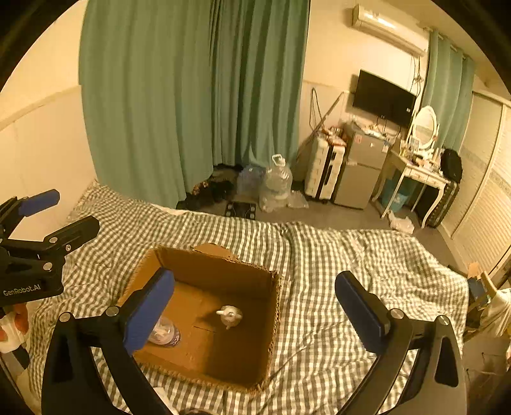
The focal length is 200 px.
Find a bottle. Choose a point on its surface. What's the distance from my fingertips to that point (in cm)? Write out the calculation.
Where the fingertips would meet: pixel (257, 268), depth ≈ 12.9 cm
Bottle: pixel (275, 188), depth ≈ 167.3 cm
Ahead = object depth - fingertip depth = 167.3 - 12.9 = 154.4 cm
Right of the fingertips ≈ 17.2 cm
Down from the fingertips ≈ -25.8 cm
Straight-line distance = √(ahead² + right² + down²) = √(154.4² + 17.2² + (-25.8)²) = 157.5 cm
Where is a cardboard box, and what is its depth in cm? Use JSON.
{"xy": [233, 359], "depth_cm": 33.3}
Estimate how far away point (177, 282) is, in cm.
45.5
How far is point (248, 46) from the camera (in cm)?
144.7
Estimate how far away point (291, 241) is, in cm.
59.3
